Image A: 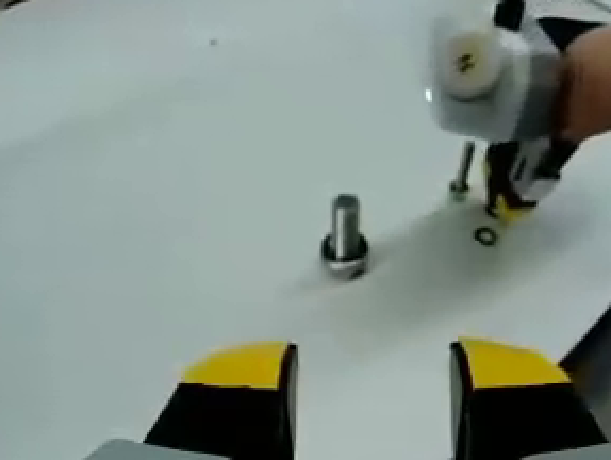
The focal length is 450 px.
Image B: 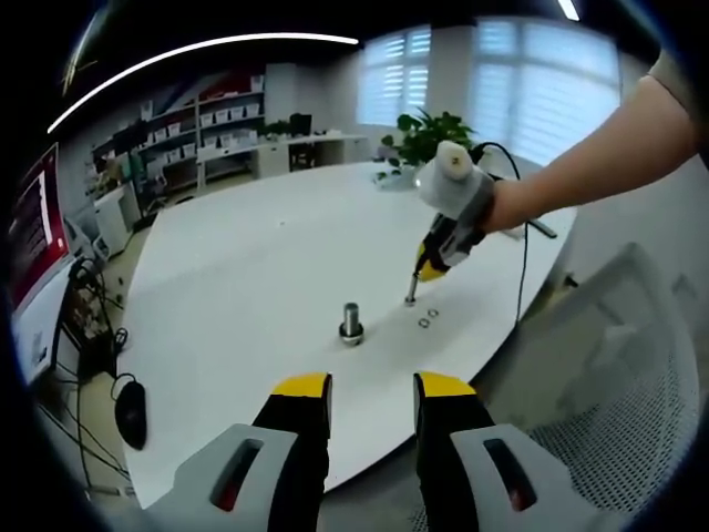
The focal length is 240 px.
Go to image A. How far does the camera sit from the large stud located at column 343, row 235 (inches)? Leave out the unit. 12.5
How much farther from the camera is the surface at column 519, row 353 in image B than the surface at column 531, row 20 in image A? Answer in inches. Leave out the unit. 5.0
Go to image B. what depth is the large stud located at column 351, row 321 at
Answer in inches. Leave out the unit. 12.2
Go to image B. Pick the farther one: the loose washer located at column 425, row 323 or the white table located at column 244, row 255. white table
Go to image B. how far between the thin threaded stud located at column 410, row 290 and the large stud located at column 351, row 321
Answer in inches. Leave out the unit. 4.9
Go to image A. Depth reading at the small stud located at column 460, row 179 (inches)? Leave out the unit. 14.7
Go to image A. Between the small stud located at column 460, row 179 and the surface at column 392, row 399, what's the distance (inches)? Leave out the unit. 7.8
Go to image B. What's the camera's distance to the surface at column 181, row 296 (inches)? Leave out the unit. 14.8
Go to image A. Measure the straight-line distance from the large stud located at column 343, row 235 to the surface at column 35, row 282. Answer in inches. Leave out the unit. 10.7
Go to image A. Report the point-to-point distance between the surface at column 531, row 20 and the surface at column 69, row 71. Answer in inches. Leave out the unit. 25.0
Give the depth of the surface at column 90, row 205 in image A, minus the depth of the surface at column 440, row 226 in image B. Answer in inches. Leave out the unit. 3.6
